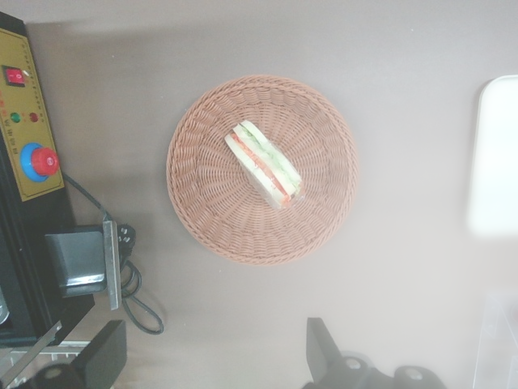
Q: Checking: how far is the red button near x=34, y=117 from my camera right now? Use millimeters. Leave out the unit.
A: 476
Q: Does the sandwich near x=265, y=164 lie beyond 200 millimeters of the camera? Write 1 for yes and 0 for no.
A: 1
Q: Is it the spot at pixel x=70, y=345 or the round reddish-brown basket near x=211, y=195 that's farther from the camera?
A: spot at pixel x=70, y=345
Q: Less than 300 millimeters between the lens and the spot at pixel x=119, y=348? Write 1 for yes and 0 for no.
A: 1
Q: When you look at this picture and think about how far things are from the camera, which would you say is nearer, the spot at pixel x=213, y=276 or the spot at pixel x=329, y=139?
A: spot at pixel x=329, y=139
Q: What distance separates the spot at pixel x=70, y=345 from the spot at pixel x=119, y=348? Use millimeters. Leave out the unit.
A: 626
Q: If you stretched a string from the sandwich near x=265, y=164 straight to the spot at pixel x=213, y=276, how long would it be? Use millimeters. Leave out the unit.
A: 260
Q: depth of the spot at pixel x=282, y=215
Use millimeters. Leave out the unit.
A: 537
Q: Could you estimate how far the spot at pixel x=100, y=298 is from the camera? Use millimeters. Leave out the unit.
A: 600
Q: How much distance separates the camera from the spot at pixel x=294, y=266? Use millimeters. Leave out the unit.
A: 577
